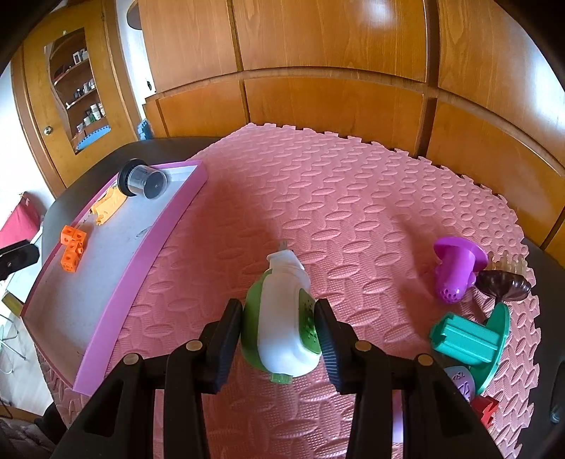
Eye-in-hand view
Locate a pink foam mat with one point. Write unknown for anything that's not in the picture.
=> (353, 197)
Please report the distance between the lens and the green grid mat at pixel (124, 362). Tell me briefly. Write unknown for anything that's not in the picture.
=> unknown
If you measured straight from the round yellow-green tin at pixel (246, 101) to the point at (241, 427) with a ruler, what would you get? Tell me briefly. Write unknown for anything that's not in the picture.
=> unknown
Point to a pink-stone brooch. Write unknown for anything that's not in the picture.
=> unknown
